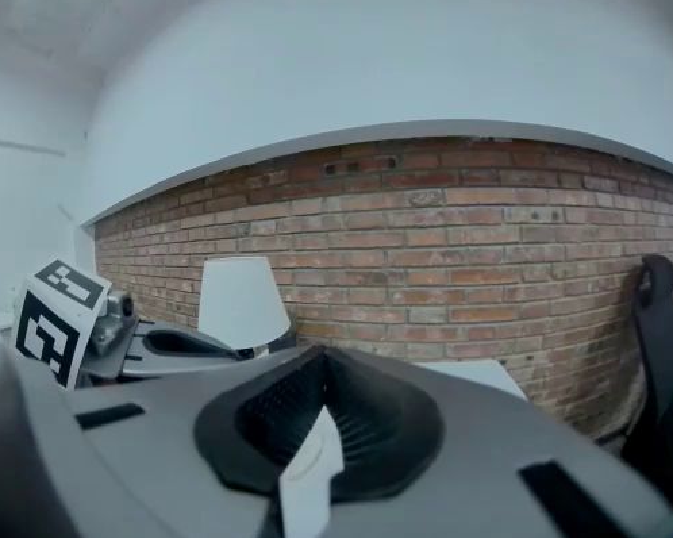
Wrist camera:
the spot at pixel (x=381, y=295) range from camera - 60.4 cm
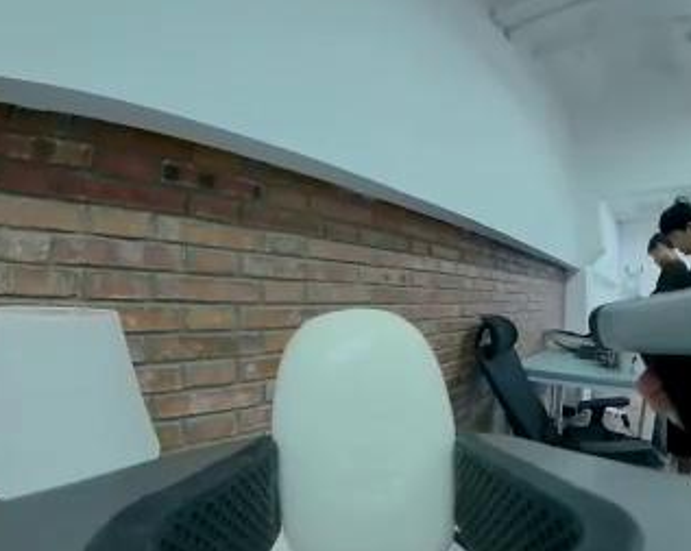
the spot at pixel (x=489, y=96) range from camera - 135.5 cm
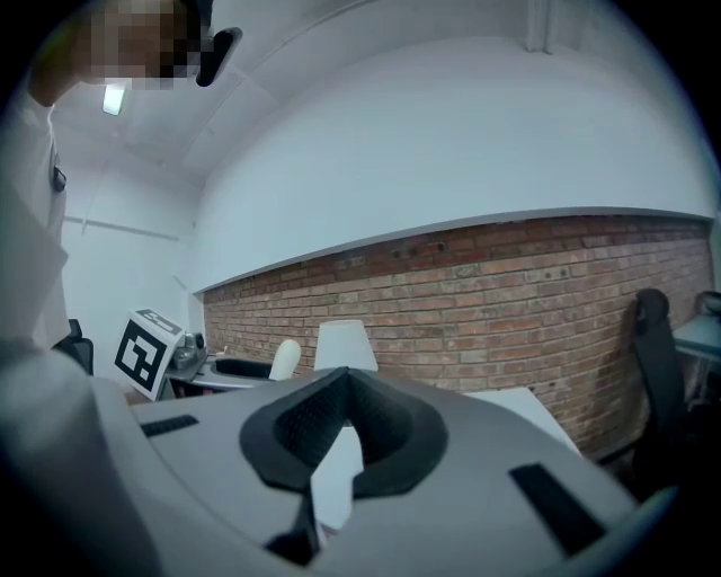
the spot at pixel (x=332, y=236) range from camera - 70.8 cm
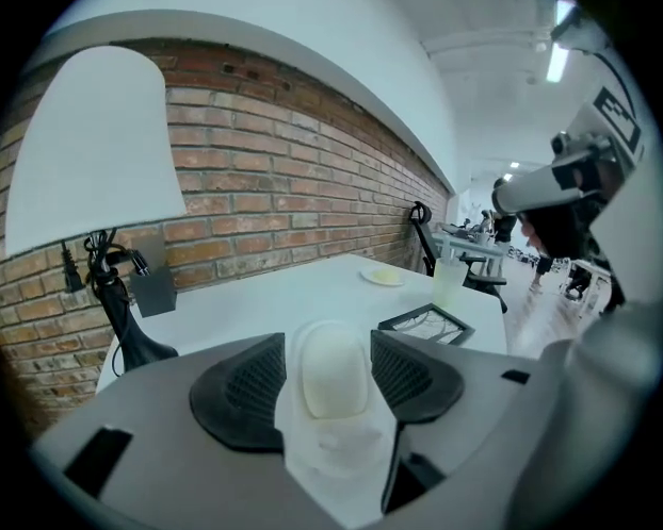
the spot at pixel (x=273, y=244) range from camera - 47.6 cm
